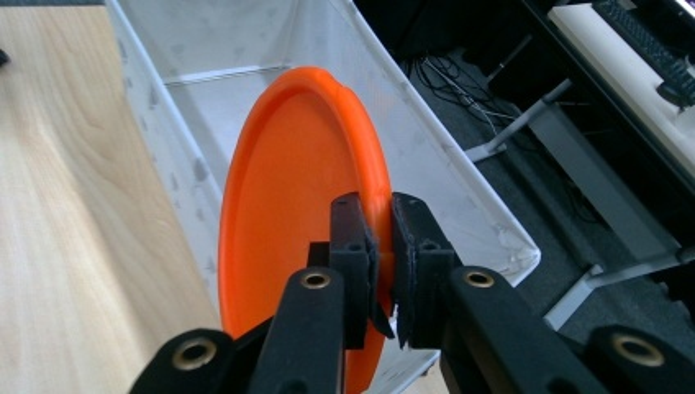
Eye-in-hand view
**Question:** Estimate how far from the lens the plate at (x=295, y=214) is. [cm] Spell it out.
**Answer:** twenty centimetres

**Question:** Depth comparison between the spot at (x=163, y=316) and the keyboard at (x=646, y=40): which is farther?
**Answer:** the keyboard at (x=646, y=40)

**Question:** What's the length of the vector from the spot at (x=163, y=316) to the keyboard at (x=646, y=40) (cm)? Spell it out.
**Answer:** one hundred twenty-seven centimetres

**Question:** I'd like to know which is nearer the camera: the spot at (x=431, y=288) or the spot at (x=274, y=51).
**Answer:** the spot at (x=431, y=288)

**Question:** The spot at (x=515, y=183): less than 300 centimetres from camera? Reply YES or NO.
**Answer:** YES

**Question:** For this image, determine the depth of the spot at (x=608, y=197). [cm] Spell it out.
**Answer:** one hundred forty-eight centimetres

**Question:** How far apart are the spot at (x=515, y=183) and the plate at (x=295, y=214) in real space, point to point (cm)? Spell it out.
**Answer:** one hundred eighty-three centimetres

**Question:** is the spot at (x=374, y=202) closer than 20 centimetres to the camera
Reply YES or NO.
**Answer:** YES

